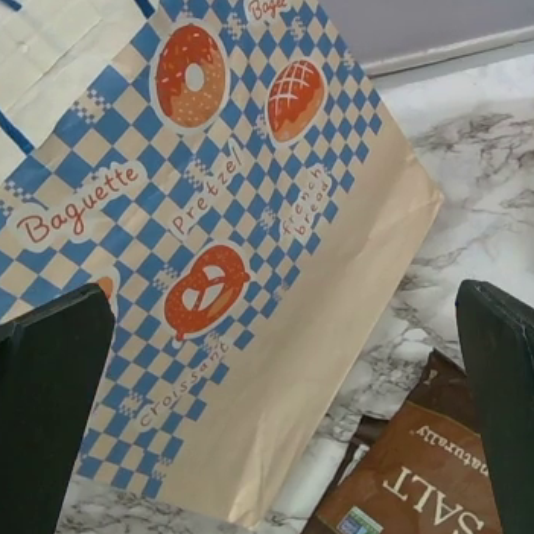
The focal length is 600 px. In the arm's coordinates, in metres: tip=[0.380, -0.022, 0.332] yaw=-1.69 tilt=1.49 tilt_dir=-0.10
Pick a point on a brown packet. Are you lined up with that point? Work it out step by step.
Brown packet: at (408, 510)
Where the gripper would land if lowered vertically: (387, 499)
Gap right in the picture ≈ 0.013 m
Gap up in the picture ≈ -0.008 m
Picture right, in the arm's axes = (cos(yaw), sin(yaw)) = (cos(-1.69), sin(-1.69)) = (-0.119, -0.993)
Picture up, in the arm's axes = (-sin(yaw), cos(yaw)) = (0.993, -0.119)
Move = gap right * picture right + gap up * picture up = 0.013 * (-0.119, -0.993) + (-0.008) * (0.993, -0.119) = (-0.009, -0.012) m
New position = tip + move = (0.380, -0.022) + (-0.009, -0.012) = (0.371, -0.034) m
Distance to move = sqrt((-0.009)^2 + (-0.012)^2) = 0.015 m
Lined up (within 0.02 m)? 0.015 < 0.02, so yes
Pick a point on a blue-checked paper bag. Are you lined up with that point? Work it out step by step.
Blue-checked paper bag: at (250, 221)
Where the gripper would land if lowered vertically: (387, 499)
Gap right in the picture ≈ -0.048 m
Gap up in the picture ≈ 0.110 m
Picture right, in the arm's axes = (cos(yaw), sin(yaw)) = (cos(-1.69), sin(-1.69)) = (-0.119, -0.993)
Picture up, in the arm's axes = (-sin(yaw), cos(yaw)) = (0.993, -0.119)
Move = gap right * picture right + gap up * picture up = -0.048 * (-0.119, -0.993) + 0.110 * (0.993, -0.119) = (0.115, 0.035) m
New position = tip + move = (0.380, -0.022) + (0.115, 0.035) = (0.495, 0.013) m
Distance to move = sqrt(0.115^2 + 0.035^2) = 0.120 m
Lined up (within 0.02 m)? 0.120 >= 0.02, so no
